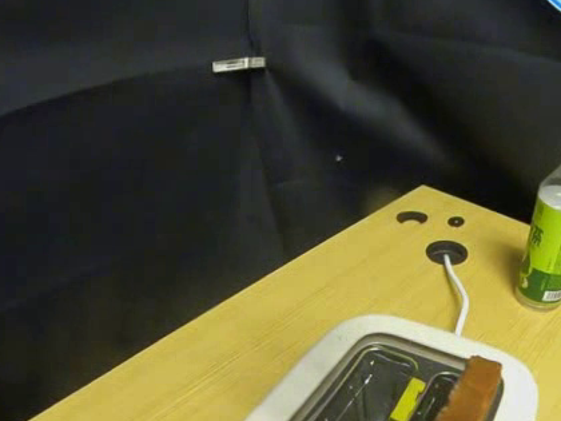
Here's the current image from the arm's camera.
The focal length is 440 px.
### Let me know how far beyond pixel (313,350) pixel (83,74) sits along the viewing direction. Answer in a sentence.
Along the optical axis, pixel (83,74) is offset behind pixel (313,350) by 15.3in.

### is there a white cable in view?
Yes, there is.

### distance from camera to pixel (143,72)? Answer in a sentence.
The depth of pixel (143,72) is 26.5in.

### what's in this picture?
A light wood tabletop against a dark fabric backdrop, with a white-rimmed container holding a brown block and a yellow-green item, a white cable through a hole, and a green-labelled bottle at the right edge.

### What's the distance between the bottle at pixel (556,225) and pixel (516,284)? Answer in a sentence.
distance from the bottle at pixel (556,225) to pixel (516,284) is roughly 5.2in

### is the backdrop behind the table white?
No, it's black.

